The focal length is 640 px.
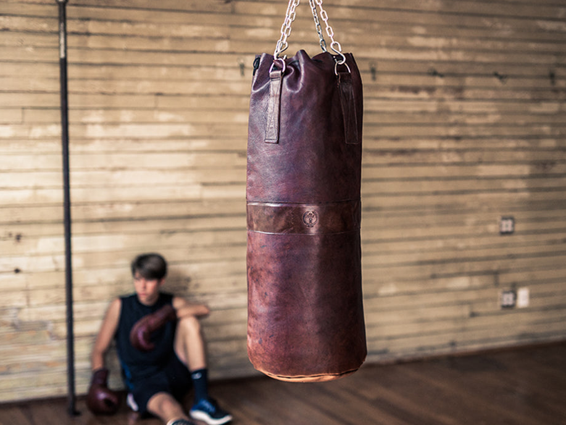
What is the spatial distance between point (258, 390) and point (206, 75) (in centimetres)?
212

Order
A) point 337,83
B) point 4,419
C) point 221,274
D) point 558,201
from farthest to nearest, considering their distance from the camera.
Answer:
point 558,201
point 221,274
point 4,419
point 337,83

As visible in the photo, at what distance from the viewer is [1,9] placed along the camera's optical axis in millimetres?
3839

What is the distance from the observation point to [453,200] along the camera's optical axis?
4966 millimetres

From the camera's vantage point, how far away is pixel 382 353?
4.85 meters

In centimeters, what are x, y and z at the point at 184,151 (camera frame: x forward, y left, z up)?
(429, 65, 41)

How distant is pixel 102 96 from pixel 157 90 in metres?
0.36

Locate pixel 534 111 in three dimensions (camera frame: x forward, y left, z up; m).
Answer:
(5.12, -1.98, 0.79)

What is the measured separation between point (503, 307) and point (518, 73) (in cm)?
184

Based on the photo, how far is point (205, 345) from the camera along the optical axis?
427 cm

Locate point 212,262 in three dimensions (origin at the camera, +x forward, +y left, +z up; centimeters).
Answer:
(439, 49, -34)

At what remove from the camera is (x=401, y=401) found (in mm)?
4010

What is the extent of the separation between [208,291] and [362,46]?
2.05m

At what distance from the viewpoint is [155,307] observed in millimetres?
3998

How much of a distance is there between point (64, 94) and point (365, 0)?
7.18ft

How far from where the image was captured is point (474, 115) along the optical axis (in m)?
4.97

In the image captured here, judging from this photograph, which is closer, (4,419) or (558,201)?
(4,419)

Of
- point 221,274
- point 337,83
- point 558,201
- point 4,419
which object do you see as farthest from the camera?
point 558,201

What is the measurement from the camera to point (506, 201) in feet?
16.7

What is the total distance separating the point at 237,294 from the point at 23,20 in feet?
7.29

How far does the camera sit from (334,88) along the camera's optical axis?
1.91 m

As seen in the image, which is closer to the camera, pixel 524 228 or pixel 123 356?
pixel 123 356

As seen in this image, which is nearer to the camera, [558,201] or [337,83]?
[337,83]
